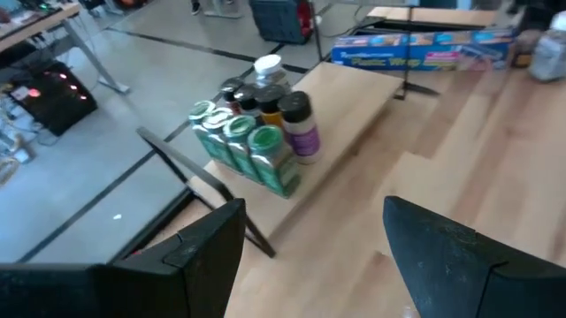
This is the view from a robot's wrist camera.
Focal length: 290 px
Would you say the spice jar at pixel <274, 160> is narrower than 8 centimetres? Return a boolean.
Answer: true
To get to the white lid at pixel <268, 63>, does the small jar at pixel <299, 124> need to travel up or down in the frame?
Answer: up
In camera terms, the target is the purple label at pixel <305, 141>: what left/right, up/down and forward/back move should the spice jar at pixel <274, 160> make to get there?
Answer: 4.4 centimetres right, then 2.8 centimetres up, then 5.6 centimetres forward
